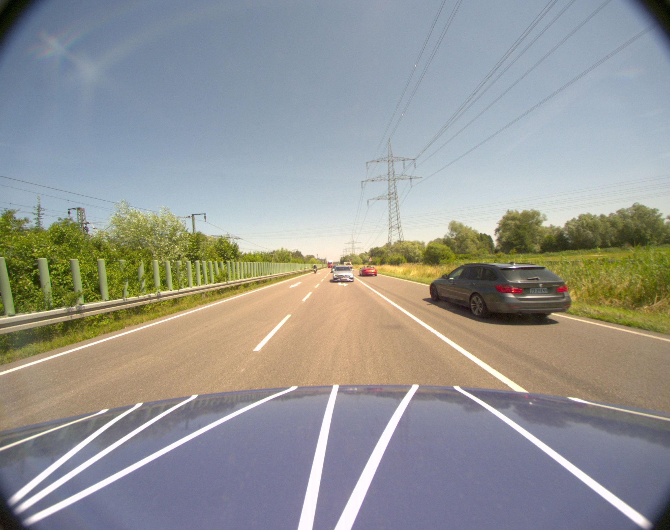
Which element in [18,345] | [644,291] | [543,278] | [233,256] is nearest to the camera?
[543,278]

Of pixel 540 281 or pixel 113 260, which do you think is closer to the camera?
pixel 540 281

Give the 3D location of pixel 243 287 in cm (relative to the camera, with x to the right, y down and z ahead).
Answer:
(-685, 146, 1728)

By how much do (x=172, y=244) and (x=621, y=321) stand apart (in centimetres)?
1797

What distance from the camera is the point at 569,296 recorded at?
13.2 ft

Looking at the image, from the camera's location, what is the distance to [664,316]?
5919mm

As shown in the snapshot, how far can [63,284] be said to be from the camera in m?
7.41

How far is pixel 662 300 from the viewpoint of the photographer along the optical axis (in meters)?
6.18

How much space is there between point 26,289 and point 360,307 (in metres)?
9.76

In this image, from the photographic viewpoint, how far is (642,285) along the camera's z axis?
698cm

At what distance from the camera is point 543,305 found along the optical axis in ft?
13.8

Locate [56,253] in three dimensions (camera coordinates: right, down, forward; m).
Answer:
(-8.89, -0.44, 7.47)

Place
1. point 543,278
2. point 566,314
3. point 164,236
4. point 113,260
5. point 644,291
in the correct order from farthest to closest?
1. point 164,236
2. point 113,260
3. point 644,291
4. point 543,278
5. point 566,314

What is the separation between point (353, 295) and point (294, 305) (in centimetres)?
370

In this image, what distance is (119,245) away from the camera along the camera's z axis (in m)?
11.6

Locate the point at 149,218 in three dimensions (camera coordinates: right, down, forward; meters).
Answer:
(-9.87, -2.60, 12.40)

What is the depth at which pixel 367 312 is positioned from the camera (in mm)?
8030

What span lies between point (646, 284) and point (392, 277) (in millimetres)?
18573

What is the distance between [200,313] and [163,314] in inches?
50.2

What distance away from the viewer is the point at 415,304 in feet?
30.5

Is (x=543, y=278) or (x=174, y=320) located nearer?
(x=543, y=278)

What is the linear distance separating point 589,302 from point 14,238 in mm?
14163

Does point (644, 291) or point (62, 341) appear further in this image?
point (644, 291)
